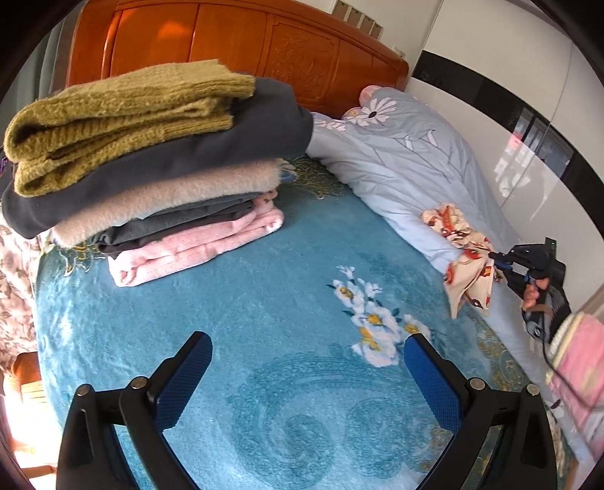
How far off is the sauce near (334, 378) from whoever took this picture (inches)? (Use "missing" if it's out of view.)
missing
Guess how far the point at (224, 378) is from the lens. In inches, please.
about 9.4 in
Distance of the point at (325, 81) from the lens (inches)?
about 33.2 in
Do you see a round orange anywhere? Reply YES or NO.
NO
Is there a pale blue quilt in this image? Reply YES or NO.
YES
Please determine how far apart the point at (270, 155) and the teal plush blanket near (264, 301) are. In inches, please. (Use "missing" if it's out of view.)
about 7.9 in
